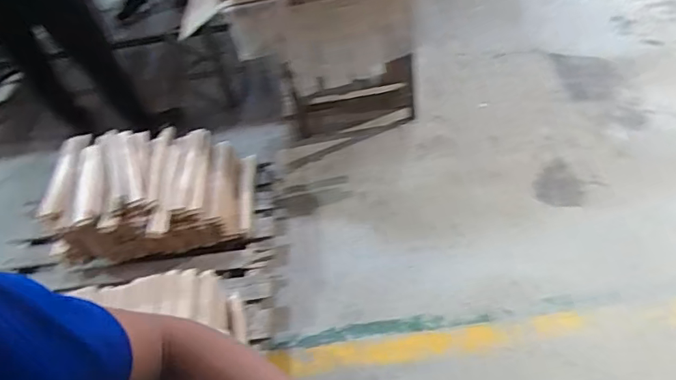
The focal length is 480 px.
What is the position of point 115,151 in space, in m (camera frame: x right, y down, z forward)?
(-0.813, -0.139, 1.769)

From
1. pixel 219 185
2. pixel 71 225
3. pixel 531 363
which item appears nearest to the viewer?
pixel 531 363

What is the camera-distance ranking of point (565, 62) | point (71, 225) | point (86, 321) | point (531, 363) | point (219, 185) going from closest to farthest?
point (86, 321) → point (531, 363) → point (71, 225) → point (219, 185) → point (565, 62)

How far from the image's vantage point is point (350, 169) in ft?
6.380

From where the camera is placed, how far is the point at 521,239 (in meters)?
1.574

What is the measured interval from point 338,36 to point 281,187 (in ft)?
2.098

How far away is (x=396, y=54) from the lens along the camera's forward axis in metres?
1.578

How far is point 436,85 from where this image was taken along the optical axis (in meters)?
2.121

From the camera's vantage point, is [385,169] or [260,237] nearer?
[260,237]

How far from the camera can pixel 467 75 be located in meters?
2.136

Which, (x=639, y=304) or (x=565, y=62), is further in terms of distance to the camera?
(x=565, y=62)

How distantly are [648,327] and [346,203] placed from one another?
103.3cm

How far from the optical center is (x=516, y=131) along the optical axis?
1.881m

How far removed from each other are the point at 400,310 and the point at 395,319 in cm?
4.9

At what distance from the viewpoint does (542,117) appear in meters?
1.904

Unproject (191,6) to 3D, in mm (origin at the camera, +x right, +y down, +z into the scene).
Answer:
(-481, -605, 1592)

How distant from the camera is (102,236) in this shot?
1.655 m

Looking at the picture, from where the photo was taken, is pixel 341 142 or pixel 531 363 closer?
pixel 531 363

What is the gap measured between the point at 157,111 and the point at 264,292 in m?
1.531

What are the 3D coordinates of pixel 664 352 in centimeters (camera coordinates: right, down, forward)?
(86.6, 43.2, 128.3)

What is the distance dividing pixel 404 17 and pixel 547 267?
2.961ft

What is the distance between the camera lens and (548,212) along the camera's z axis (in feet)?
5.371

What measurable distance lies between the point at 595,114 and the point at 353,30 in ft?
3.252
